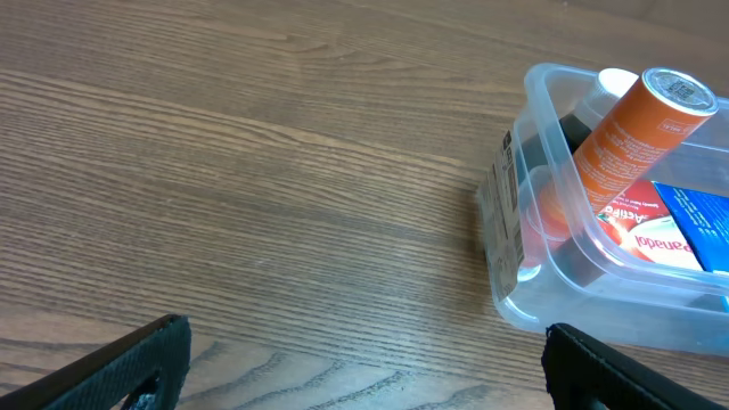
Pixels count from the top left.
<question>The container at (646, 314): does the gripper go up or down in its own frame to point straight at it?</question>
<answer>down</answer>
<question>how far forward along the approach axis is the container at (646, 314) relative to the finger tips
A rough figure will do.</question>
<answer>8 cm</answer>
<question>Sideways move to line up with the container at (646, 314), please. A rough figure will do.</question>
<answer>right 15 cm</answer>
